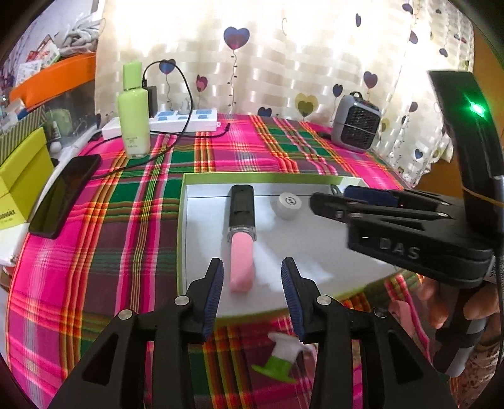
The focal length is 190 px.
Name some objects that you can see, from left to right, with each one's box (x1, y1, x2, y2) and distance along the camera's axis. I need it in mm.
- white power strip: [101, 108, 218, 140], 333 mm
- light green bottle: [117, 61, 151, 158], 199 mm
- black power adapter: [142, 85, 158, 118], 281 mm
- green and white box: [177, 172, 395, 323], 197 mm
- green and white toy: [252, 332, 312, 383], 102 mm
- white round cap: [276, 192, 301, 220], 204 mm
- gray portable fan heater: [331, 92, 381, 153], 354 mm

